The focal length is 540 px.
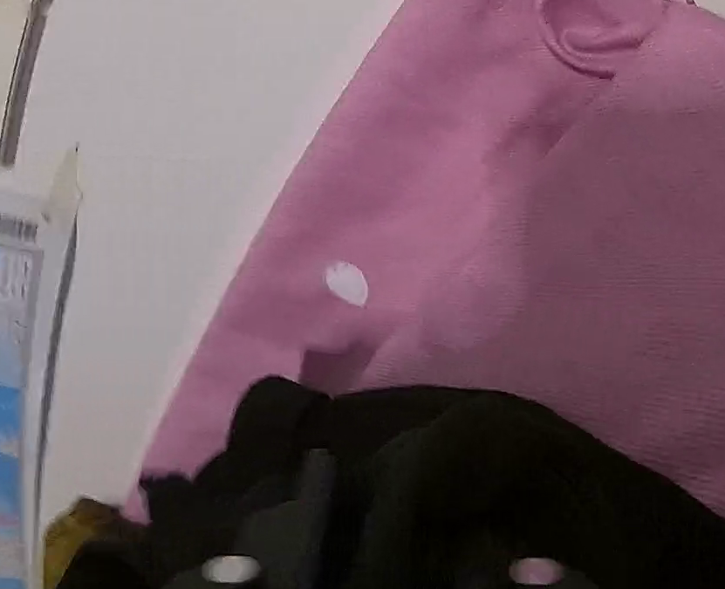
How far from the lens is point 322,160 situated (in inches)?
9.62

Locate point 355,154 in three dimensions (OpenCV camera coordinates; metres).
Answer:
(-0.003, -0.064, 0.240)

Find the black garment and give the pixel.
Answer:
(508, 472)

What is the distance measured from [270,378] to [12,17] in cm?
21.2

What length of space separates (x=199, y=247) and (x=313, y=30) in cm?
13.0

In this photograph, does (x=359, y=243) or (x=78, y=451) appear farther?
(x=78, y=451)

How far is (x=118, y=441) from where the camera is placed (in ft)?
1.287

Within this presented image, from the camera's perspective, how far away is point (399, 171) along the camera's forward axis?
9.63 inches

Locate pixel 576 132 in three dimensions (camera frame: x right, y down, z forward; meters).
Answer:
(0.068, -0.053, 0.159)

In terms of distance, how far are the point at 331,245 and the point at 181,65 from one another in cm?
11.5

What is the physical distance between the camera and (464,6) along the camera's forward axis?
0.642 feet

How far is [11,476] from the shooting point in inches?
15.76

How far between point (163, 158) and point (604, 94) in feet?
0.624

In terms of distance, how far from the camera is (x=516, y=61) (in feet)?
0.690

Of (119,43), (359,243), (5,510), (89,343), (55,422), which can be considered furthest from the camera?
(5,510)

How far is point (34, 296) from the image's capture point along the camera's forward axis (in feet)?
0.897

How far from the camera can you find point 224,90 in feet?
0.726

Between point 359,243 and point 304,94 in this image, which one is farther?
point 359,243
